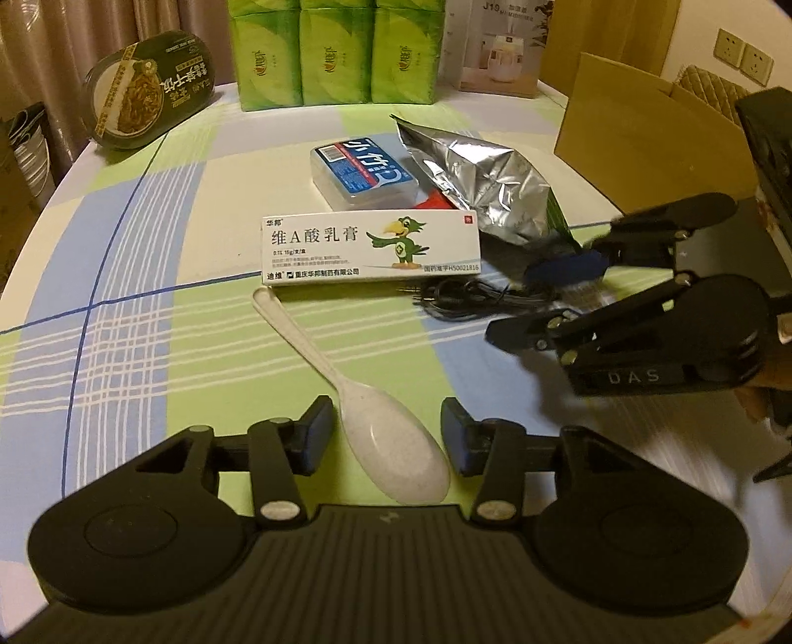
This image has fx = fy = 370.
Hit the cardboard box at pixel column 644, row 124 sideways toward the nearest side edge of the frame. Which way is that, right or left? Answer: right
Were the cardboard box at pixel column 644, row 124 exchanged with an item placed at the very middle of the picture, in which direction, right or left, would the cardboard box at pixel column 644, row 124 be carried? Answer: left
